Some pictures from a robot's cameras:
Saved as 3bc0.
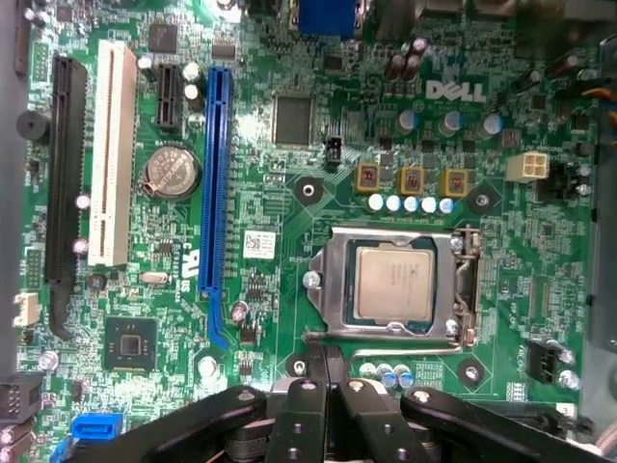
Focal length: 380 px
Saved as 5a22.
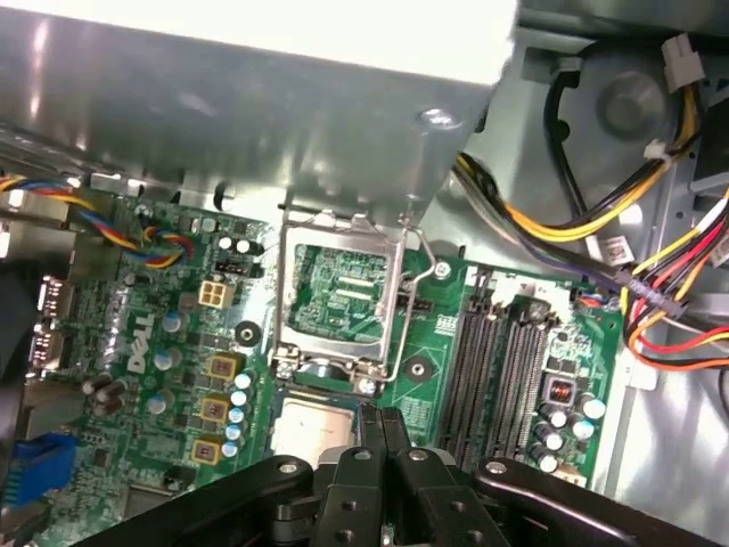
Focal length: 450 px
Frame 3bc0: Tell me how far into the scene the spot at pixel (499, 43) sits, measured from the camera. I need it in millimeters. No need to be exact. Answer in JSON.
{"estimate_mm": 164}
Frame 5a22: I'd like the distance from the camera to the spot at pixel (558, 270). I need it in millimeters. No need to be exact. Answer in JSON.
{"estimate_mm": 196}
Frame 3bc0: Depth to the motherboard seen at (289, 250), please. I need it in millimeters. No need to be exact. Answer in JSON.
{"estimate_mm": 163}
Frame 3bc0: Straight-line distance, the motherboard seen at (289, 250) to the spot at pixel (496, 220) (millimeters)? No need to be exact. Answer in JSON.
{"estimate_mm": 91}
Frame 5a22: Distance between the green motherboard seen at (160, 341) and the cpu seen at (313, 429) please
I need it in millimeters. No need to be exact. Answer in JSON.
{"estimate_mm": 78}
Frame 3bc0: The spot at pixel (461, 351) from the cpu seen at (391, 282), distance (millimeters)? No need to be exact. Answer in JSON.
{"estimate_mm": 46}
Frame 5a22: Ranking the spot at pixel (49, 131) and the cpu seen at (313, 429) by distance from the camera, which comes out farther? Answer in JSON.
{"estimate": "cpu seen at (313, 429)"}
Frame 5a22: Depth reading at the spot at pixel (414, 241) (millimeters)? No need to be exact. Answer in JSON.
{"estimate_mm": 192}
